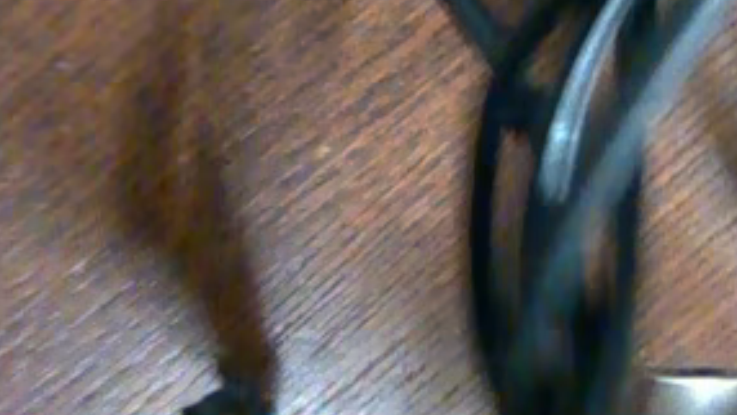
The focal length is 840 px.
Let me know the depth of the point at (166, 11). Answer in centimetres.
approx. 8.5 cm
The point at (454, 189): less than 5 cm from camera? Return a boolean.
false
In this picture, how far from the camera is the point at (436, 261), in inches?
approx. 3.9 in
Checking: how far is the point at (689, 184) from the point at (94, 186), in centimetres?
approx. 6.6 cm
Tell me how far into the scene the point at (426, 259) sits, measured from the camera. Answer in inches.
approx. 3.9 in
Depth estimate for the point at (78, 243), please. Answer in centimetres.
approx. 9.6 cm
